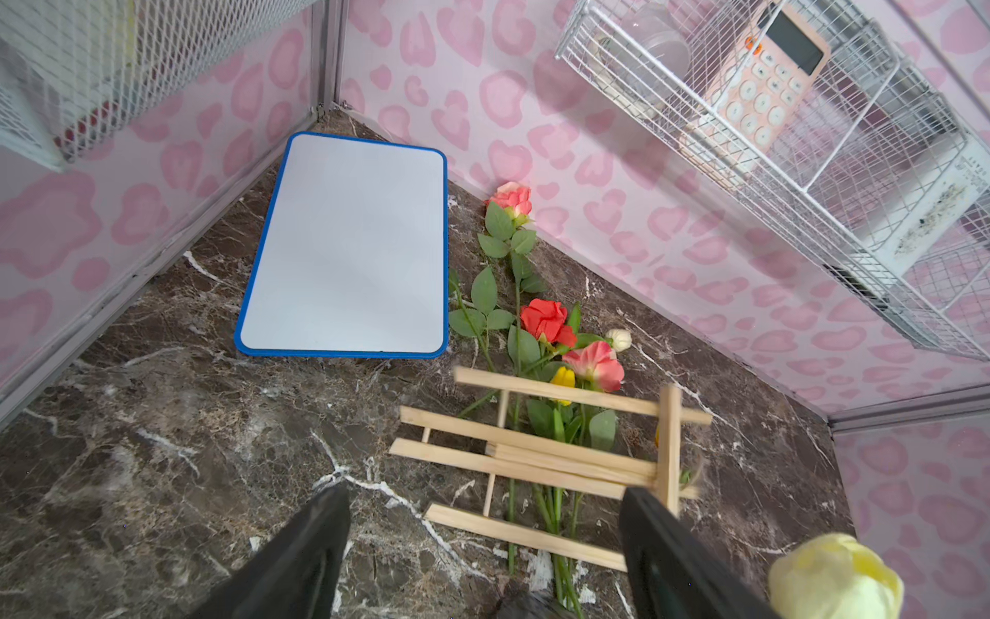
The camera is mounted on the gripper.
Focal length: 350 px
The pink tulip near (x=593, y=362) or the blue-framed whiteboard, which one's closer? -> blue-framed whiteboard
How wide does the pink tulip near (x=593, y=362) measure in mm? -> 72
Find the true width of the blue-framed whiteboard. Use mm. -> 211
